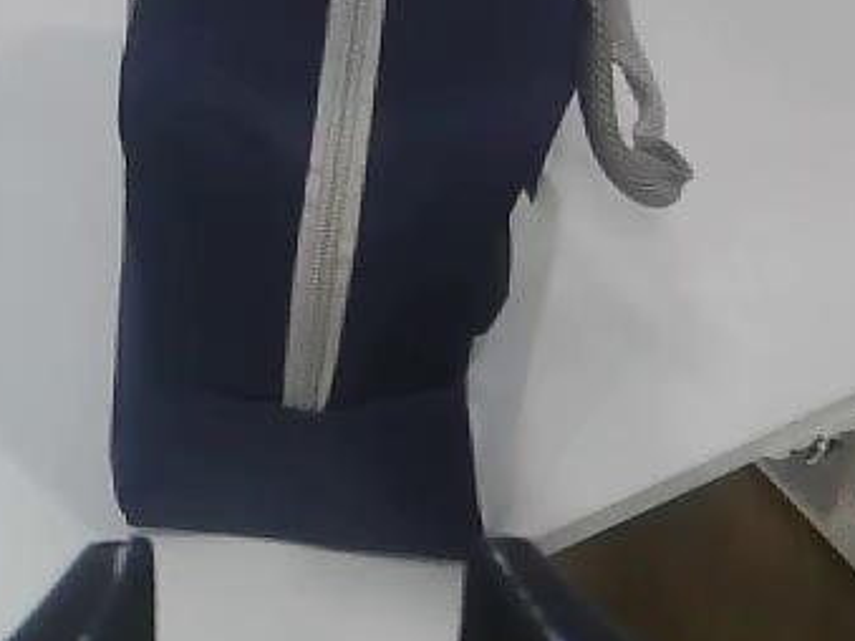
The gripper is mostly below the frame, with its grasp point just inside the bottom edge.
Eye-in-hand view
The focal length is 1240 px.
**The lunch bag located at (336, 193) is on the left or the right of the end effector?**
right

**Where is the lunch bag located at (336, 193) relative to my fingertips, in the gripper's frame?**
right 1.0 centimeters, then down 2.0 centimeters, then forward 22.3 centimeters

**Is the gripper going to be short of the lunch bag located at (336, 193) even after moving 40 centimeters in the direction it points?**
no

